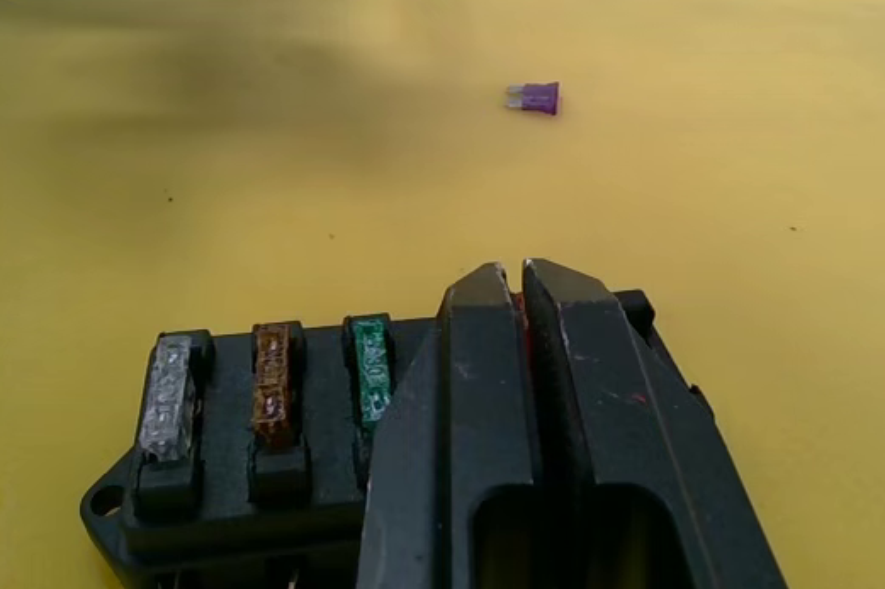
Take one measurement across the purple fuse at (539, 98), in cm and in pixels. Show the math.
True span ≈ 1.7 cm
Edges: (508, 98), (558, 98)
Span in pixels = 558 − 508 = 50 px
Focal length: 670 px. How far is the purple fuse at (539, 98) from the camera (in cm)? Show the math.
Depth = focal length × true span ÷ span in pixels = 670 × 1.7 ÷ 50 = 22.8 cm
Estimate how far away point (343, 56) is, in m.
0.240
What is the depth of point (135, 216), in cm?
16.4
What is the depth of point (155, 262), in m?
0.153
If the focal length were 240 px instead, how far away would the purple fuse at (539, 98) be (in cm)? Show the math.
Depth = focal length × true span ÷ span in pixels = 240 × 1.7 ÷ 50 = 8.2 cm
